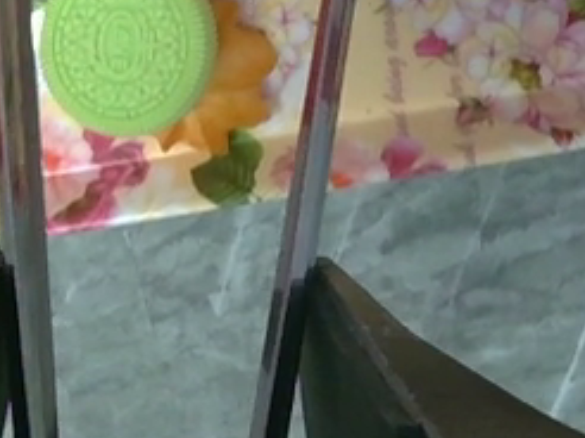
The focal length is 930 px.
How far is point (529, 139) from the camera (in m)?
0.23
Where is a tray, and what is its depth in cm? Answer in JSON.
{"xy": [510, 60], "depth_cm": 23.1}
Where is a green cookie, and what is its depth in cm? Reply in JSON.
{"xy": [127, 41], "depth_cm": 21.7}
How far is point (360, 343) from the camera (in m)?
0.10
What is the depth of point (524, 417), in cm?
8.4
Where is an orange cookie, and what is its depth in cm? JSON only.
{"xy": [231, 82], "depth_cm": 22.7}
